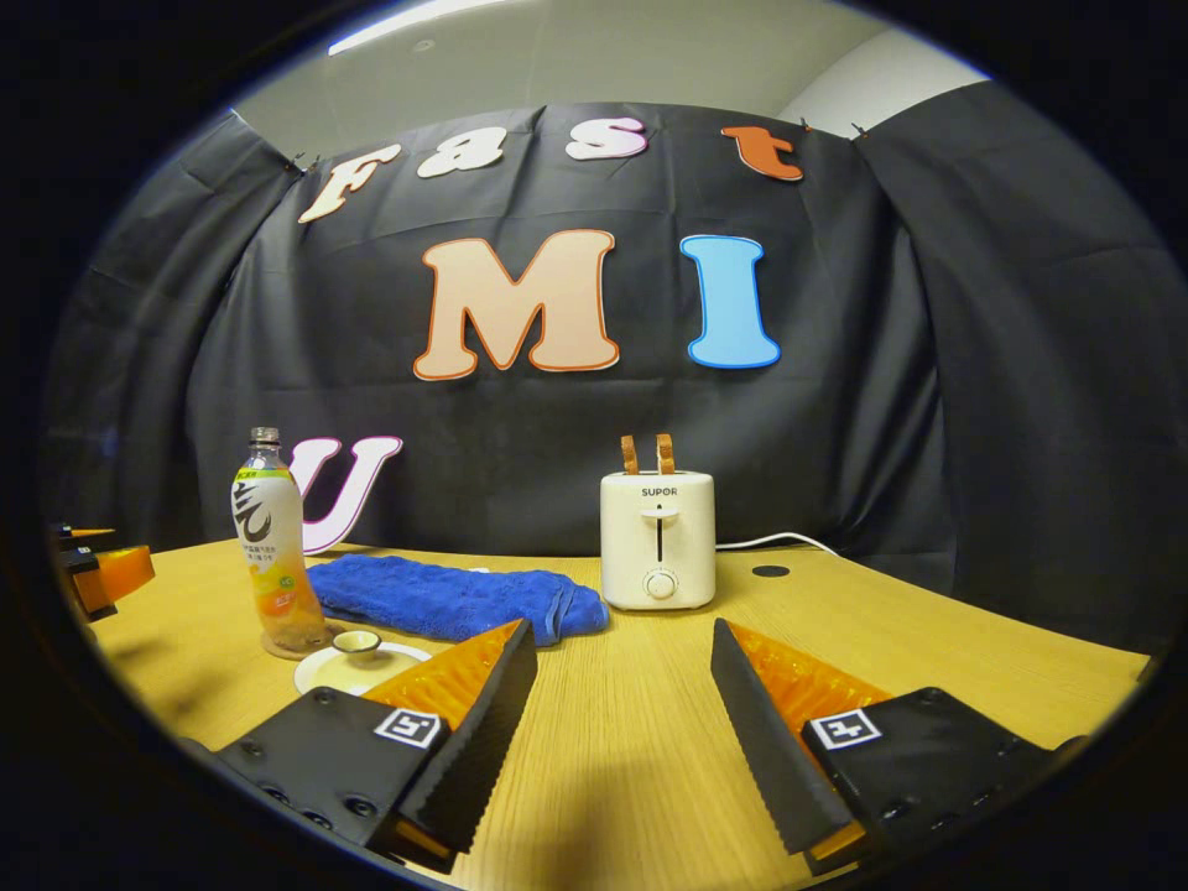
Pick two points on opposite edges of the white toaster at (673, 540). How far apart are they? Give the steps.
Actual size ≈ 12.5 cm
Opposite edges: (600, 540), (714, 540)
Size in pixels = 714 - 600 = 114 px
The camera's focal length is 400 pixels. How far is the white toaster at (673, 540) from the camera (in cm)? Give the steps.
Distance = focal length * actual size / size in pixels = 400 * 12.5 / 114 = 43.9 cm
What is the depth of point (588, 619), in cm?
36.9
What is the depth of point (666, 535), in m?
0.406
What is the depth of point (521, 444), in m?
0.690
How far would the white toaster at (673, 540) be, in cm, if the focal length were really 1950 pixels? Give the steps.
Distance = focal length * actual size / size in pixels = 1950 * 12.5 / 114 = 213.8 cm
